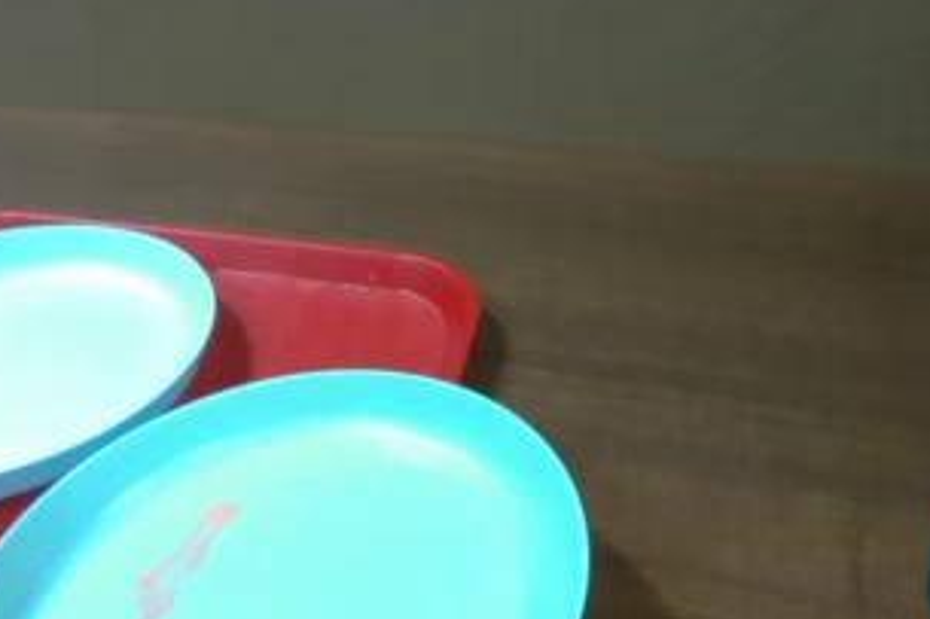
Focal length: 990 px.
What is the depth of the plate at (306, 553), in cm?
30.6
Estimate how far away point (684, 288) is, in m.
0.482
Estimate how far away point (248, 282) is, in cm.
48.2
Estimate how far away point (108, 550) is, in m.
0.319
